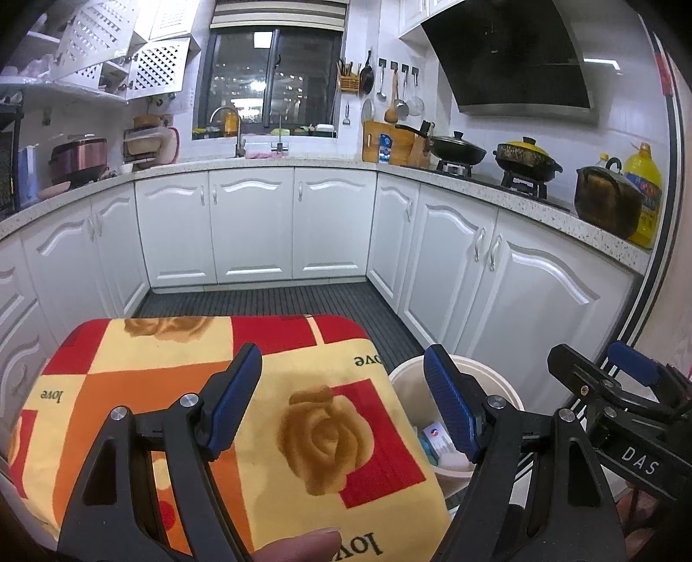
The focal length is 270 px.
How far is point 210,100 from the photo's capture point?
1.447 m

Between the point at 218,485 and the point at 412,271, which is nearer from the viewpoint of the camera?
the point at 218,485

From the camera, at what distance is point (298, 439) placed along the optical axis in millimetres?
244

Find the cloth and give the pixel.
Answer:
(182, 389)

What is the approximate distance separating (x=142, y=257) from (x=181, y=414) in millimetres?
1591

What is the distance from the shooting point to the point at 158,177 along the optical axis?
41.61 inches

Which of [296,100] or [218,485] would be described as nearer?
[218,485]

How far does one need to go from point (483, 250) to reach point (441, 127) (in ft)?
3.998

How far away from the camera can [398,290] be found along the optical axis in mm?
1272

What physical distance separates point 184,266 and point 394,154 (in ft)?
4.780

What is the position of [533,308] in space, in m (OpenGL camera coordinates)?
(0.490, -0.060, -0.547)

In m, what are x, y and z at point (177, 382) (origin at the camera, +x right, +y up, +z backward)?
(-0.214, -0.128, -0.282)

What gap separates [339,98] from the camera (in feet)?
5.246

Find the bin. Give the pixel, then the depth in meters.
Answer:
[502,381], 0.418 meters

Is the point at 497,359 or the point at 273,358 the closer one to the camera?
the point at 273,358

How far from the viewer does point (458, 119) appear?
1.378m

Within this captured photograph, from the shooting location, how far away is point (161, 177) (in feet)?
3.500

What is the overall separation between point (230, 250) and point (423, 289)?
1017 millimetres

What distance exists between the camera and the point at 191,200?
3.863 ft
